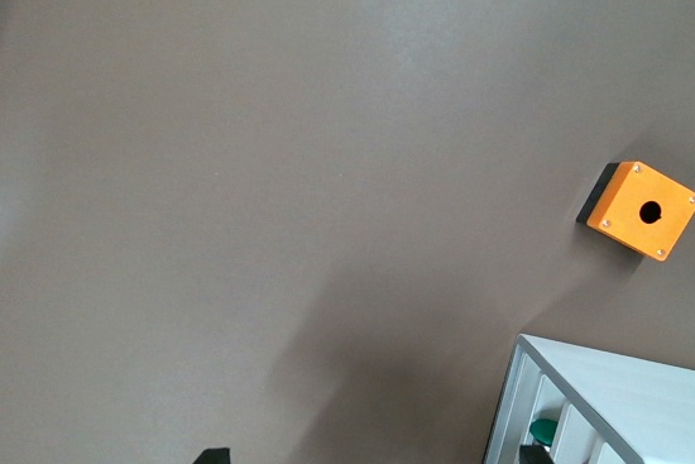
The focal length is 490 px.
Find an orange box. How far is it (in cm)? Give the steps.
Position in the image: (636, 205)
Opposite edges: (621, 242), (660, 172)
Span in the image = sqrt((660 - 621)^2 + (242 - 172)^2) = 80 px
Real span ≈ 7.4 cm
Depth = focal length * real span / span in the image = 490 * 7.4 / 80 = 45.3 cm
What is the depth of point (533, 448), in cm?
14.3
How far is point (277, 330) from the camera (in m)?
0.549
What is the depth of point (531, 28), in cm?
48.7
